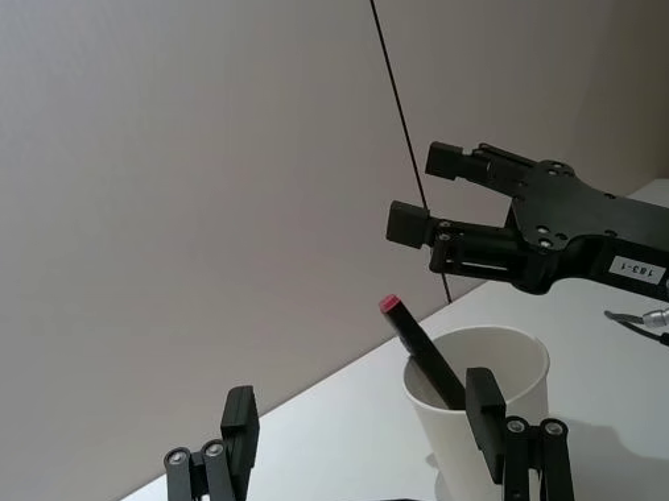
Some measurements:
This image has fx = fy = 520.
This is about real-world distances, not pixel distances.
direct distance pixel (587, 369)–pixel (298, 85) ... 0.377 m
depth order pixel (298, 85) vs pixel (115, 19) - farther ... pixel (298, 85)
distance between pixel (557, 365) and pixel (492, 36) ... 0.402 m
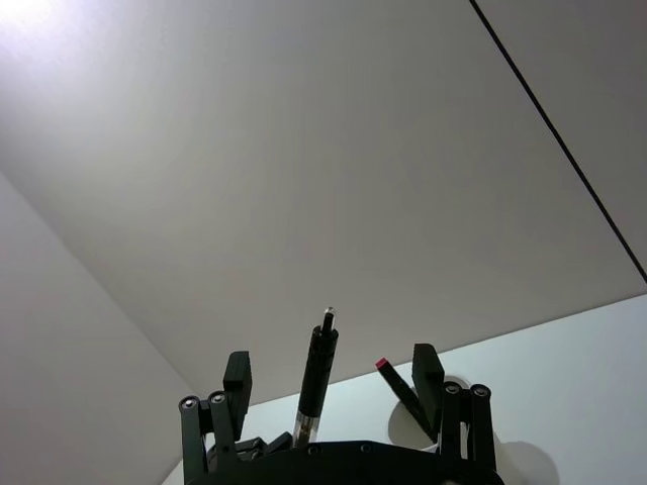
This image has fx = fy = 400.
direct distance pixel (97, 283)–pixel (29, 371) ... 0.213 m
depth order pixel (95, 356) vs pixel (583, 246) - farther ... pixel (95, 356)
distance between pixel (95, 356) and pixel (583, 246) ... 0.843 m
